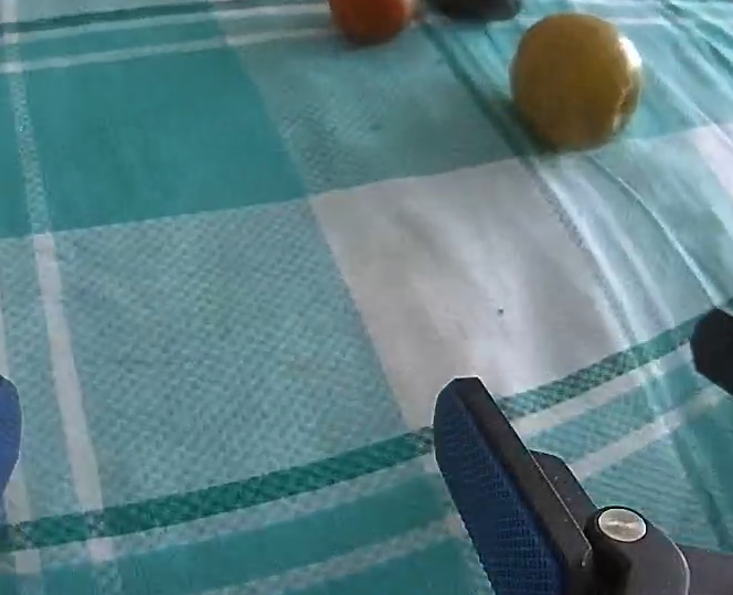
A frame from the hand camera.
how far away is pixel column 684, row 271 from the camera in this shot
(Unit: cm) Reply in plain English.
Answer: The depth of pixel column 684, row 271 is 22.4 cm.
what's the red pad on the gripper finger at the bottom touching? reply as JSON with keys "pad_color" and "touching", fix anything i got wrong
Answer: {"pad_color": "blue", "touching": "nothing gripped"}
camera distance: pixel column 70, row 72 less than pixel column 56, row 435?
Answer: no
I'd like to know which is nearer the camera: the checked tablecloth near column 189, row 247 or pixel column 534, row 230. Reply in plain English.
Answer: For the checked tablecloth near column 189, row 247 versus pixel column 534, row 230, closer to the camera is the checked tablecloth near column 189, row 247.
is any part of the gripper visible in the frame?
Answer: Yes, a gripper finger shows at the bottom right.
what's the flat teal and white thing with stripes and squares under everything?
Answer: a checked cloth
